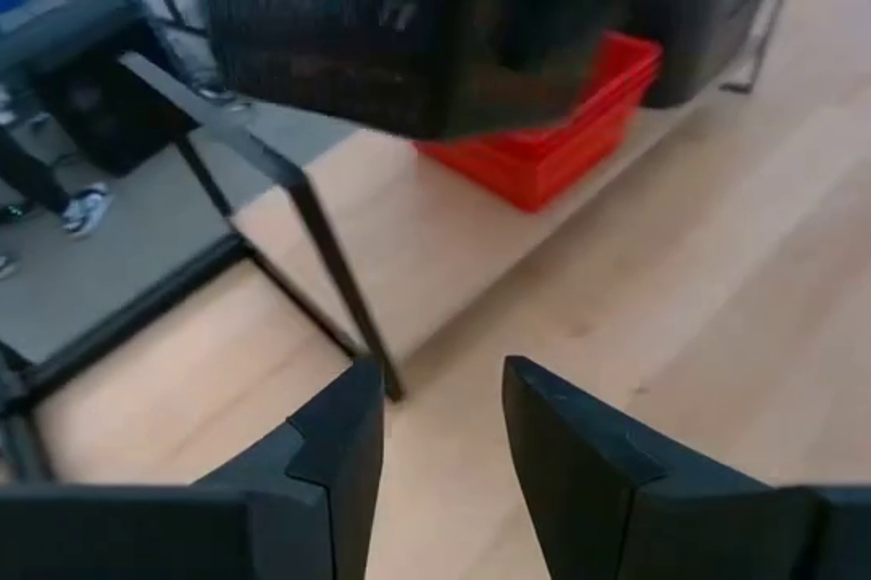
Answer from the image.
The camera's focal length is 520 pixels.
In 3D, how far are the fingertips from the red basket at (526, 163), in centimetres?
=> 24.2 centimetres
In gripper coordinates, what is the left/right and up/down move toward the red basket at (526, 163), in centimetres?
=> 6.9 centimetres to the right, then 2.3 centimetres up
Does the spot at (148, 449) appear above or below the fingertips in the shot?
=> below
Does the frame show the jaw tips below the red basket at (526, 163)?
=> yes
